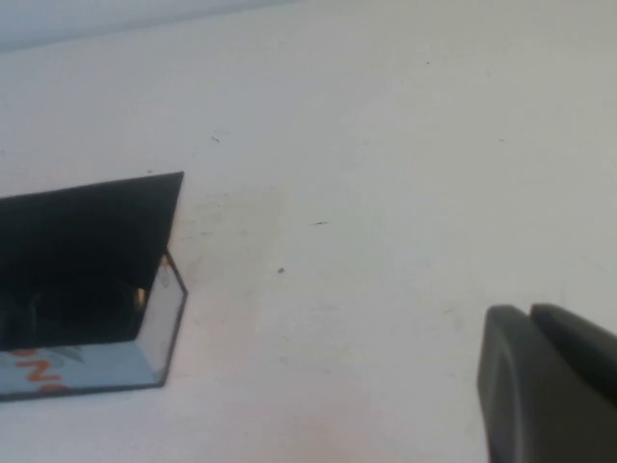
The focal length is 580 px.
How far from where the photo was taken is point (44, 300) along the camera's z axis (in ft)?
1.00

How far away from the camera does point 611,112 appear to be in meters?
0.41

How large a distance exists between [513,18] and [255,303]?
406 millimetres

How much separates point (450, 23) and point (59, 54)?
0.47 metres

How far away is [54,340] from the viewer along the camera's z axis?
11.17 inches

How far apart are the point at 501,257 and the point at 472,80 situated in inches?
8.41

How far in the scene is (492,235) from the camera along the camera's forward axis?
1.099 ft

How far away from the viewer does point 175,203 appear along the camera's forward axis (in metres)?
0.34

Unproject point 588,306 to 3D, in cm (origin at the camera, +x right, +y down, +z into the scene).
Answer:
(14.0, 3.3, 28.4)

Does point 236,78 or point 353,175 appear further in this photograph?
point 236,78

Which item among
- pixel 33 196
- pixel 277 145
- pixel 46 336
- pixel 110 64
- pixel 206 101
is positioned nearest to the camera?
pixel 46 336

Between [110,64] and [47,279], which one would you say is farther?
[110,64]

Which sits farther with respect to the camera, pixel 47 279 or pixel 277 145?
pixel 277 145

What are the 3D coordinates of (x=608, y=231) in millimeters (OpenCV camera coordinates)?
(169, -4, 321)

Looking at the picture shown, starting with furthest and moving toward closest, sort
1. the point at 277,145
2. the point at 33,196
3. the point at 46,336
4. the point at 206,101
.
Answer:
the point at 206,101 > the point at 277,145 > the point at 33,196 > the point at 46,336

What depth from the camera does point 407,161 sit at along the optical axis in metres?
0.41

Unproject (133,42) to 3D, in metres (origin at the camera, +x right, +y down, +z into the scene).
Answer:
(-0.203, -0.237, 0.710)

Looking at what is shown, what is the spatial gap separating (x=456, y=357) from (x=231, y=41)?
0.49m

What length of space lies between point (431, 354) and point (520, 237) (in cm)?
9.6

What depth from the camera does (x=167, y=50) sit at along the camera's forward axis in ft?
2.19

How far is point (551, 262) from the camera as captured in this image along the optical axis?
0.31m

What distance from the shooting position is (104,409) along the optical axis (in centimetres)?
29.6

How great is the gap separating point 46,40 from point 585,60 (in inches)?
25.81
